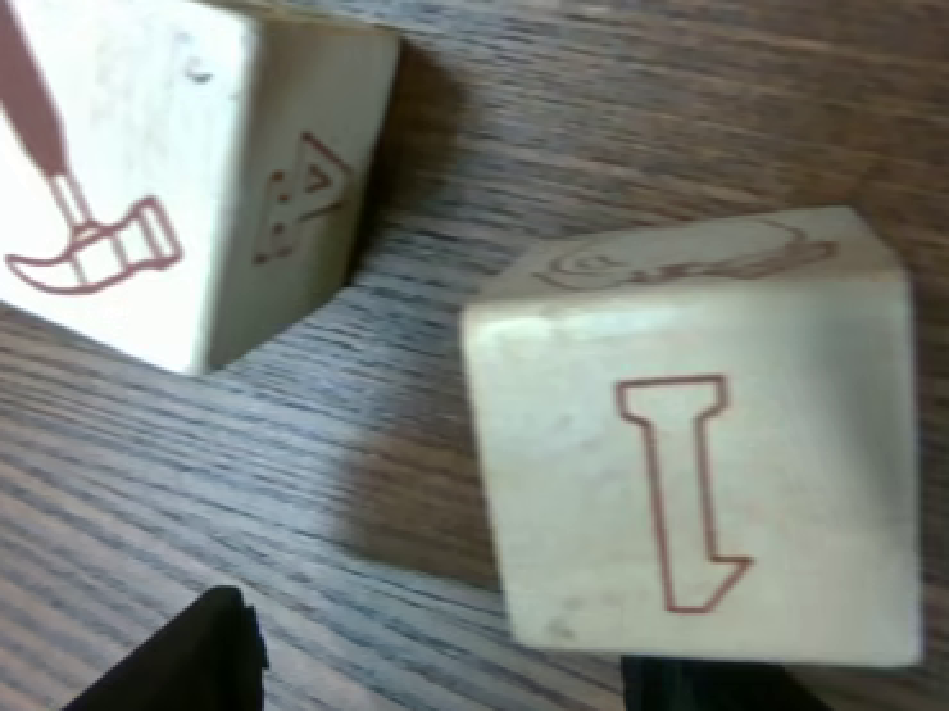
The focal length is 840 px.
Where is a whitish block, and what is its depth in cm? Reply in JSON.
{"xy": [688, 350], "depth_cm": 5.7}
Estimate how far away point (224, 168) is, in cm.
6.4
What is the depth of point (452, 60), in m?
0.086
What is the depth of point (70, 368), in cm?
11.4
